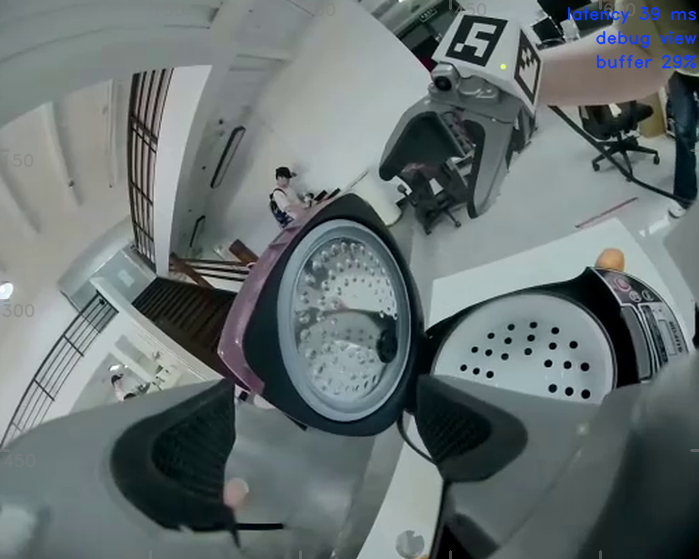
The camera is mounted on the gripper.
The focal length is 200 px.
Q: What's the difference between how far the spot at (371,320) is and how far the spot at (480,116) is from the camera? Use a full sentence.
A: Along the optical axis, the spot at (371,320) is offset behind the spot at (480,116) by 0.12 m.
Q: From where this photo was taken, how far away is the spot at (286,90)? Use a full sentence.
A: Along the camera's viewing axis, the spot at (286,90) is 1.96 m out.
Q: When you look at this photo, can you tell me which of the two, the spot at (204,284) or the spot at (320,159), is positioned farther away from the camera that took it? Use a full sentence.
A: Looking at the spot at (204,284) and the spot at (320,159), the one further back is the spot at (204,284).
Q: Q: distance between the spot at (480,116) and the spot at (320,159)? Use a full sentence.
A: The 3D distance between the spot at (480,116) and the spot at (320,159) comes to 2.92 m.
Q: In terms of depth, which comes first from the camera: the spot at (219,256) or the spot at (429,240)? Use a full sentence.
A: Looking at the spot at (219,256) and the spot at (429,240), what sits nearer the lens is the spot at (429,240).
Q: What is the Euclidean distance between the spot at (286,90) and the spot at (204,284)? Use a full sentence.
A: Going straight from the spot at (286,90) to the spot at (204,284) covers 3.70 m.
